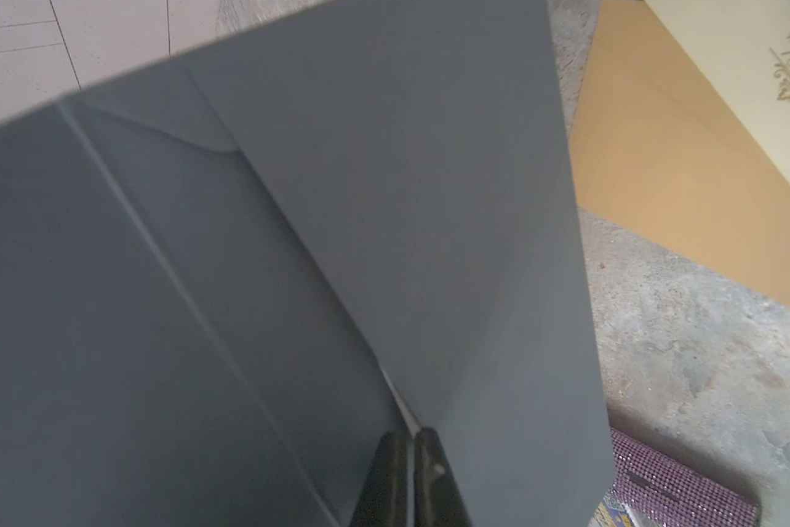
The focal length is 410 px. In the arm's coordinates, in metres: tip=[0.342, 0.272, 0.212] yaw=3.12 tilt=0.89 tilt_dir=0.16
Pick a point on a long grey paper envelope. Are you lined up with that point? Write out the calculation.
Long grey paper envelope: at (296, 202)
Going straight down, the gripper lands at: (726, 166)
Gap right in the image: about -0.030 m
Gap up in the image: about 0.048 m, after correcting for the viewing angle (in raw pixels, the point is below the landing spot)
Image right, in the arm's axes = (cos(yaw), sin(yaw)) = (cos(3.12), sin(3.12)) = (-1.000, 0.022)
Image up, in the arm's axes = (-sin(yaw), cos(yaw)) = (-0.022, -1.000)
Move = gap right * image right + gap up * image up = -0.030 * (-1.000, 0.022) + 0.048 * (-0.022, -1.000) = (0.029, -0.049) m
Goal = tip + move = (0.342, 0.272) + (0.029, -0.049) = (0.371, 0.223) m
Distance to move = sqrt(0.029^2 + (-0.049)^2) = 0.057 m
Lined up (within 0.02 m)? 0.057 >= 0.02, so no
